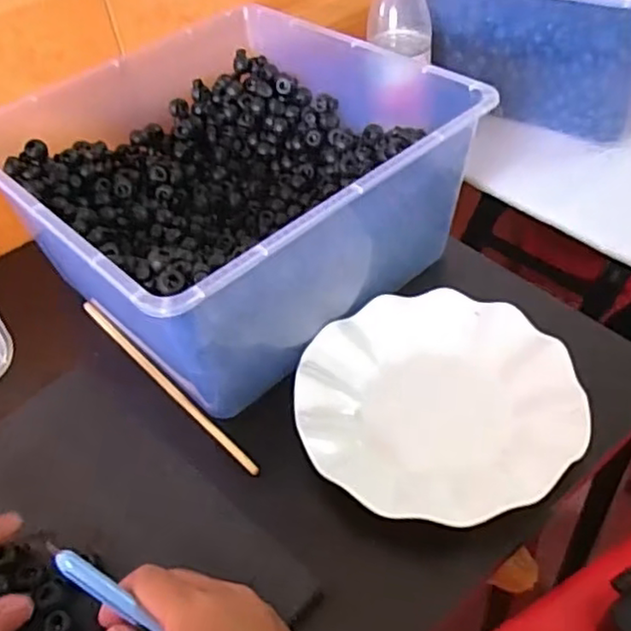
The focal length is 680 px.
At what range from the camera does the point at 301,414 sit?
1.494ft

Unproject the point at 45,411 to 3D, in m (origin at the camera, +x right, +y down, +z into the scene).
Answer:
(-0.197, 0.070, 0.497)

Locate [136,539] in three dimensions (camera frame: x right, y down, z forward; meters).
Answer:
(-0.110, 0.138, 0.419)

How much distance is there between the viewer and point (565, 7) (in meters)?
0.588

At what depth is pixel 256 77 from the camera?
647 mm

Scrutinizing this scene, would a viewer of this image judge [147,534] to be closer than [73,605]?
No

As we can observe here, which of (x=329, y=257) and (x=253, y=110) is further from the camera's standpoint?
(x=253, y=110)

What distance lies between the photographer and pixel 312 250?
0.431 metres

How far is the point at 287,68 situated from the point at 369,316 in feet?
0.911

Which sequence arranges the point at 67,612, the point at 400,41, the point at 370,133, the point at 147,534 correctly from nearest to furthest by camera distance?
the point at 67,612, the point at 147,534, the point at 370,133, the point at 400,41

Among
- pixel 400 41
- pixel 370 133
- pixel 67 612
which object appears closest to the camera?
pixel 67 612

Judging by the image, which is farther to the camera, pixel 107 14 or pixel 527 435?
pixel 107 14

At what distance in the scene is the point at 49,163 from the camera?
56.2cm

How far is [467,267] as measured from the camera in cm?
56.7

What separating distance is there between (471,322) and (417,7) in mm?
330

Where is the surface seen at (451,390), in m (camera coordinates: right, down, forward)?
(0.094, 0.052, 0.470)

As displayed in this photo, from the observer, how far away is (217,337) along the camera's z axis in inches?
16.40

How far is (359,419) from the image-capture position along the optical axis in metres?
0.462

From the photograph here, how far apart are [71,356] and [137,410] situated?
0.083 meters

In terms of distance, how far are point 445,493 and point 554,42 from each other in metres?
0.429

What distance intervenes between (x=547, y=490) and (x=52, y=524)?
0.299 metres

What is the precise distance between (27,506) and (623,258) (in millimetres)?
480

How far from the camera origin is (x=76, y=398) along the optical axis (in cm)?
50.5
